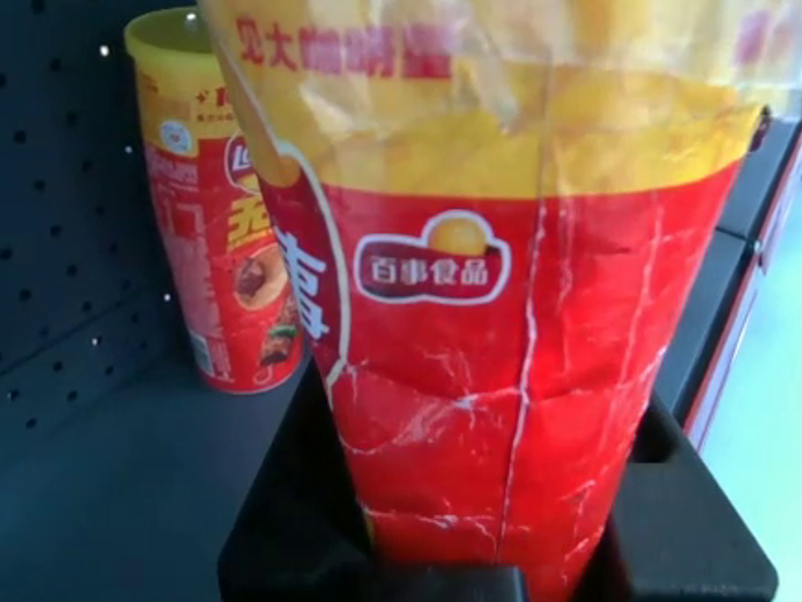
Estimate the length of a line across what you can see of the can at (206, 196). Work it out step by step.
True size ≈ 20.5 cm
Opposite edges: (154, 14), (262, 389)
Size in pixels = sqrt((262 - 154)^2 + (389 - 14)^2) = 390 px
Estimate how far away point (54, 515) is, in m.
0.294
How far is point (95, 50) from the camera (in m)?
0.268
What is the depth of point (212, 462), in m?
0.330
